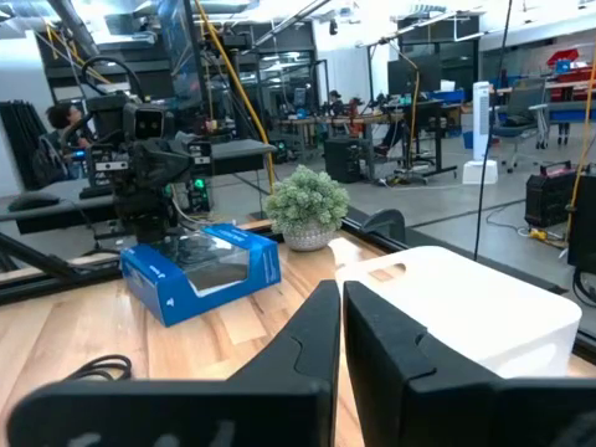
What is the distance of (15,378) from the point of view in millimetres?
457

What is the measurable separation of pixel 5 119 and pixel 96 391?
5888mm

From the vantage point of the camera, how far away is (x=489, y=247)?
115.81 inches

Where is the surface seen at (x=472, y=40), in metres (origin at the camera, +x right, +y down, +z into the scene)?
(2.354, -2.467, 5.344)

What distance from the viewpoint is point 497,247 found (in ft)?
9.61

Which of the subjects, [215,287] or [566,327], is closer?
[566,327]

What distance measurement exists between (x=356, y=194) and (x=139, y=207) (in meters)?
4.31

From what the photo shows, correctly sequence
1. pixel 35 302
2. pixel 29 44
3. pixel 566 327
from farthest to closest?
pixel 29 44 > pixel 35 302 > pixel 566 327

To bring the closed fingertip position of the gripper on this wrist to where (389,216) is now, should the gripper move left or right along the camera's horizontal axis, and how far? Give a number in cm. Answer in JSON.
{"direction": "right", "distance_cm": 15.8}

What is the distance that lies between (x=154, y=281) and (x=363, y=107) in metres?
5.20

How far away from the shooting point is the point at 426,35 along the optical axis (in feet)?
17.84

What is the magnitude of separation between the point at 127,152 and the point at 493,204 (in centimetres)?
397.6

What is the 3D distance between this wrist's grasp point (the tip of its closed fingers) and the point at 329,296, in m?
0.02

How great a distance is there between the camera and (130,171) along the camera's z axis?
0.56 m

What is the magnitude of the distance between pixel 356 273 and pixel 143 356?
0.869 ft

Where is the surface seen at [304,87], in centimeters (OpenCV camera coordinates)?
(9.8, -186.5, 552.6)

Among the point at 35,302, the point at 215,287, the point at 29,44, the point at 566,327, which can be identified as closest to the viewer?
the point at 566,327

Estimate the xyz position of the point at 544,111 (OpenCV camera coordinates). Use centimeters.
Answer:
(298.4, -135.9, 476.9)

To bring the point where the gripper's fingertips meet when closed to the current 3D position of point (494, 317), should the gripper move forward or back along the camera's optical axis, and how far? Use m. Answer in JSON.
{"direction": "forward", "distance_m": 0.219}

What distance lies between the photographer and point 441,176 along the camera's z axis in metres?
5.17

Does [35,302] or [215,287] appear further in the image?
[35,302]

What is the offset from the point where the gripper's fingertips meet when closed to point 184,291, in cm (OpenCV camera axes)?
(-16.2, 7.0, 42.4)

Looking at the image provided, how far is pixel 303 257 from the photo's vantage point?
27.58 inches

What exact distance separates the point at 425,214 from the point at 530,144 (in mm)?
2649

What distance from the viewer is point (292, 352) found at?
66 millimetres

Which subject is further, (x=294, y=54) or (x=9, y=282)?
(x=294, y=54)

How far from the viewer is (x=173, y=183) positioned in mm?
557
